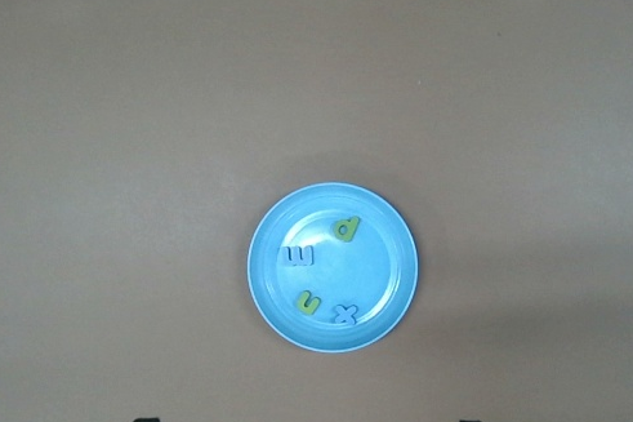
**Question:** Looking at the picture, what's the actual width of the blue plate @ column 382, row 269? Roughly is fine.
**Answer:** 20 cm wide.

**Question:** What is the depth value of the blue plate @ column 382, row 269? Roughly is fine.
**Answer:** It's about 60 cm away.

